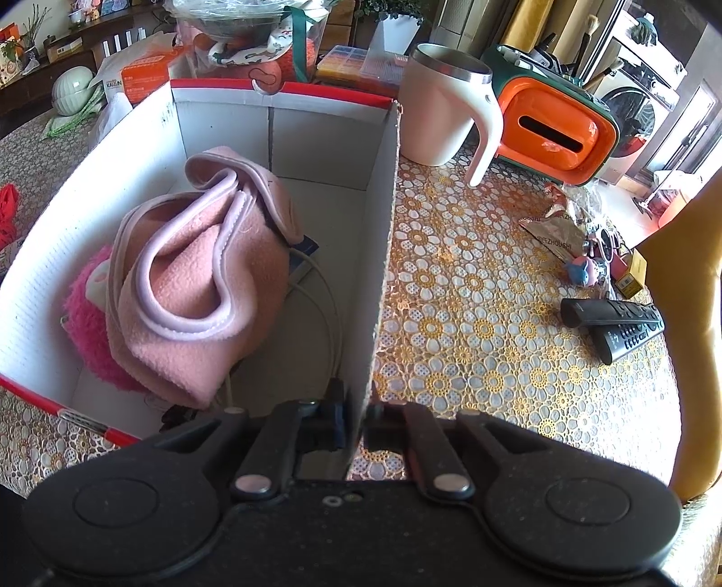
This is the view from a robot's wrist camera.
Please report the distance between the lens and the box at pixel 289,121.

253 mm

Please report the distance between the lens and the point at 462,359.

254 mm

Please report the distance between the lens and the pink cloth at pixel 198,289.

140 mm

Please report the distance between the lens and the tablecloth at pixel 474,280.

292 mm

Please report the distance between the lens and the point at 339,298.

257 mm

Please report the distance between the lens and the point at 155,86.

344 mm

